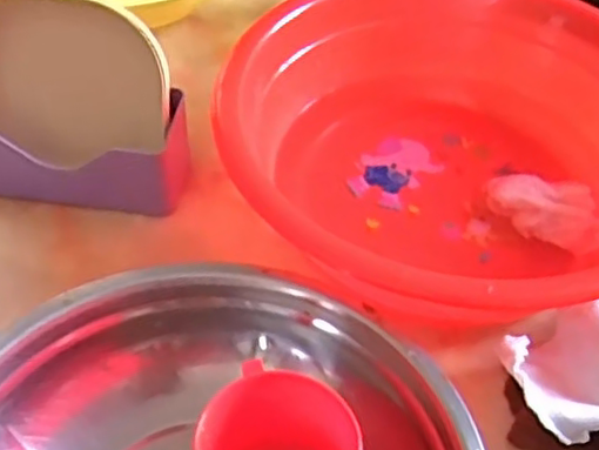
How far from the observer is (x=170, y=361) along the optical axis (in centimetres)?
42.5

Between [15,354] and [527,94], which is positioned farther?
[527,94]

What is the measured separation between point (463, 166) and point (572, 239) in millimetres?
99

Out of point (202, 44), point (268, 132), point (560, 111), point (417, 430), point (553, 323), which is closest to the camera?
point (417, 430)

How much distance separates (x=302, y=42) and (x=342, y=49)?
0.04 meters

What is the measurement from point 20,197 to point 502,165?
34.3cm

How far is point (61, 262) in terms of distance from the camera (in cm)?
51.7

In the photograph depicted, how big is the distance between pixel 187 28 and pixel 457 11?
23.1 centimetres

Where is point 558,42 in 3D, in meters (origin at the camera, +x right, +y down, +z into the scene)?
(0.195, -0.136, 0.589)

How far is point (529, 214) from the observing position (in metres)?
0.51

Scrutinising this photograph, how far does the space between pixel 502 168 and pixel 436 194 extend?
57 millimetres

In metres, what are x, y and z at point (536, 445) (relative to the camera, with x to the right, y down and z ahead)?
(0.131, 0.122, 0.412)

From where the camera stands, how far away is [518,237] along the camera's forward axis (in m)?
0.51

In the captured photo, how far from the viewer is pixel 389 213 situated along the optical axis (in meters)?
0.53

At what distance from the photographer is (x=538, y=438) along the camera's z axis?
40.9cm

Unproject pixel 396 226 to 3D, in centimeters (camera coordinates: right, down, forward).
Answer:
(6.6, 0.1, 52.2)

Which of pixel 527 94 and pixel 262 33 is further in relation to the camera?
pixel 527 94

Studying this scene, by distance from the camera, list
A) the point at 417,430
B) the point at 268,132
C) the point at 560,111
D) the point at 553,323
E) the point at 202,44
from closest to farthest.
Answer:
the point at 417,430
the point at 553,323
the point at 268,132
the point at 560,111
the point at 202,44

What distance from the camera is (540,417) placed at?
0.40 m

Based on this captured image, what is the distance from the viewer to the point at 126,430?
41.4cm

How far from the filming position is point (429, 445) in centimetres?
37.5

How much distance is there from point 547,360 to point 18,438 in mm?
299

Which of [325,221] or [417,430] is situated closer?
[417,430]
